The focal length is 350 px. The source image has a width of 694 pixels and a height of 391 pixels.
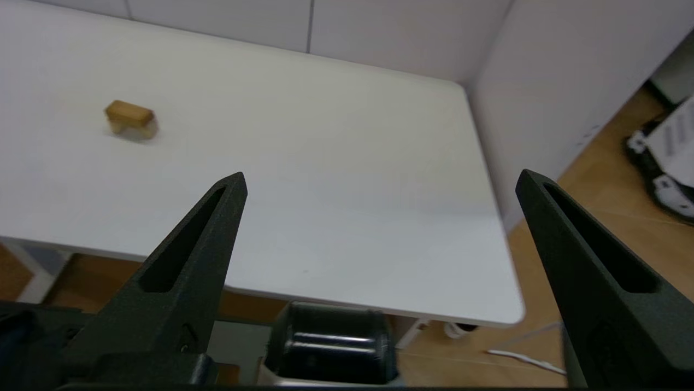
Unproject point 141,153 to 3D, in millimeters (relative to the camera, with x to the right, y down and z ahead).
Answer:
(-324, -66, 553)

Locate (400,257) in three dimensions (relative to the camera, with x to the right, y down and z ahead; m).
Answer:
(0.077, 0.088, 0.501)

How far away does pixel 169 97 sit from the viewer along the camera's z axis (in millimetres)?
660

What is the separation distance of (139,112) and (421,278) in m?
0.496

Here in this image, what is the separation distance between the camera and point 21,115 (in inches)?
22.38

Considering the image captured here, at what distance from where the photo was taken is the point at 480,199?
610 mm

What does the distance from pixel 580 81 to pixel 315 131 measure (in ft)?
1.381

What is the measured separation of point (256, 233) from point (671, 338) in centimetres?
46.2

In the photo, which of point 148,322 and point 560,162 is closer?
point 148,322

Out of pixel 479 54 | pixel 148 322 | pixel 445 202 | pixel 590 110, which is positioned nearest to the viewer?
pixel 148 322

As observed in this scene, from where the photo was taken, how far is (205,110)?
65.0cm

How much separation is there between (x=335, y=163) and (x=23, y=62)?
0.619 metres

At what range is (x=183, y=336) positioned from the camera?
0.077 m

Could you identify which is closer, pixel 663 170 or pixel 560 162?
pixel 560 162

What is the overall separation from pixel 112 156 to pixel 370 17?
54.2 centimetres

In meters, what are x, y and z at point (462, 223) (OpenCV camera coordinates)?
(0.185, 0.045, 0.565)

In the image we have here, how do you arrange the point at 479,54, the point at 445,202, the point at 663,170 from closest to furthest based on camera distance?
the point at 445,202
the point at 479,54
the point at 663,170

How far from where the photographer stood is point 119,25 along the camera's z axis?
31.46 inches

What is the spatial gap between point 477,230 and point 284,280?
1.030 ft

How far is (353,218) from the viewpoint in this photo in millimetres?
535

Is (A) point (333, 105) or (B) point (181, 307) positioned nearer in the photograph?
(B) point (181, 307)

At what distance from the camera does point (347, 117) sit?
708 mm

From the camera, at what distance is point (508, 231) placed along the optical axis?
1.985ft
